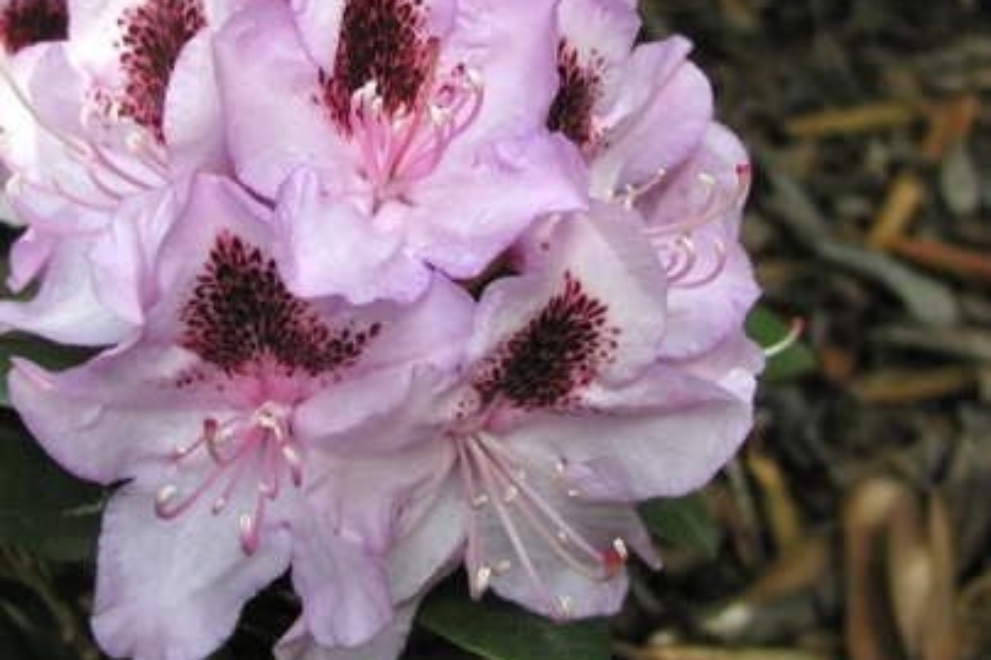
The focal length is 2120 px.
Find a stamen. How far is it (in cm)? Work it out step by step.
Pixel: (533, 514)
Opposite edges: (457, 445), (602, 582)
Apparent span = sqrt((602 - 457)**2 + (582 - 445)**2) = 199 px
Real span ~ 2.9 cm
Distance = focal length * real span / apparent span = 2120 * 2.9 / 199 = 30.9 cm
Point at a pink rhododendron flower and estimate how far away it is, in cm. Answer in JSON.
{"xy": [234, 437], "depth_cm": 30.7}
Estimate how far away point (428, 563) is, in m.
0.312
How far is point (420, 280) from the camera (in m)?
0.290
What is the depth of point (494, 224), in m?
0.294
